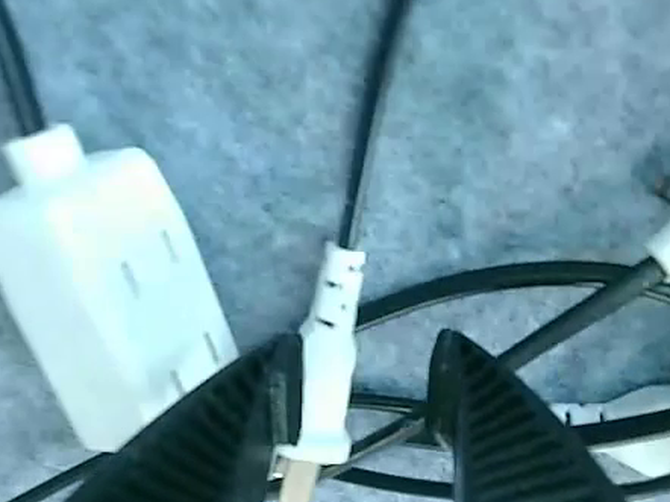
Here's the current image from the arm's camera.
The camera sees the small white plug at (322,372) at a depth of 145 millimetres.
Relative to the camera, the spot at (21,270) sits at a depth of 125 millimetres.
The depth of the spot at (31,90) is 123 millimetres.
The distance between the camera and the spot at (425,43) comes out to 120 millimetres.
